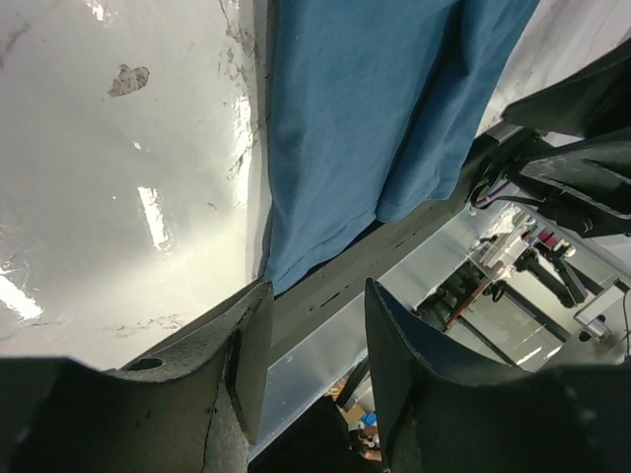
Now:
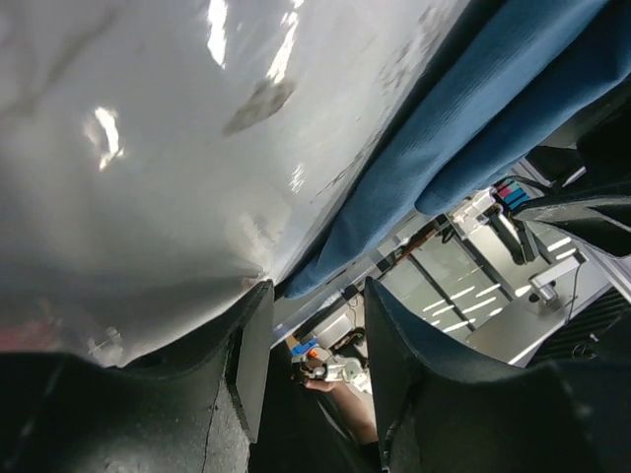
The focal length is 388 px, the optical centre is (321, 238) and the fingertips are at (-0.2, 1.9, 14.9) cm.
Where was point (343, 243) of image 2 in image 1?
[282, 225]
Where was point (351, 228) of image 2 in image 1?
[279, 209]
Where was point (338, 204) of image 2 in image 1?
[265, 187]
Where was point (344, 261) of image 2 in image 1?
[290, 243]
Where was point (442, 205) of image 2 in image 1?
[395, 209]
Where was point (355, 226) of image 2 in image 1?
[280, 206]
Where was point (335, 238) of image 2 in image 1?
[277, 223]
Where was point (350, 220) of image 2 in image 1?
[278, 201]
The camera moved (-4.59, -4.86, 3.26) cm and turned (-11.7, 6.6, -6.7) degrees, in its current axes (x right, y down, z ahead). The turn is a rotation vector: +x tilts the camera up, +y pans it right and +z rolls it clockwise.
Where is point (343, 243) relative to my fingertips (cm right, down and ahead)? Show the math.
In image 1: (282, 225)
Lens distortion: small
Corrected for the turn = (282, 225) rotated by (11.7, -6.6, 6.7) degrees = (241, 136)
Parallax in y = 136 − 243 = -107 px
Pixels from centre = 136 − 238 = -102 px
Depth = (focal length × move down − pixels from centre × move ahead) / parallax = (388 × (-4.86) − (-102) × 3.26) / (-107) = (-1885.68 − (-332.52)) / (-107) = -1553.16 / (-107) = 14.5 cm
Right of the camera = (x − centre x) × depth / focal length = (343 − 321) × 14.5 / 388 = 0.8 cm
Down from the camera = (y − centre y) × depth / focal length = (243 − 238) × 14.5 / 388 = 0.2 cm
From the fingertips = (right, down, depth) − fingertips = (0.8, 0.2, 14.5) − (-0.2, 1.9, 14.9) = (1.0, -1.7, -0.4) cm
Is that point where the fingertips would close? maybe
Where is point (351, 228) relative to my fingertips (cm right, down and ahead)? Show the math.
In image 1: (279, 209)
Lens distortion: small
Corrected for the turn = (279, 209) rotated by (11.7, -6.6, 6.7) degrees = (239, 118)
Parallax in x = 239 − 351 = -112 px
Pixels from centre = 239 − 321 = -82 px
Depth = (focal length × move right − pixels from centre × move ahead) / parallax = (388 × (-4.59) − (-82) × 3.26) / (-112) = (-1780.92 − (-267.32)) / (-112) = -1513.6 / (-112) = 13.5 cm
Right of the camera = (x − centre x) × depth / focal length = (351 − 321) × 13.5 / 388 = 1.0 cm
Down from the camera = (y − centre y) × depth / focal length = (228 − 238) × 13.5 / 388 = -0.3 cm
From the fingertips = (right, down, depth) − fingertips = (1.0, -0.3, 13.5) − (-0.2, 1.9, 14.9) = (1.2, -2.2, -1.4) cm
Is that point where the fingertips would close? no
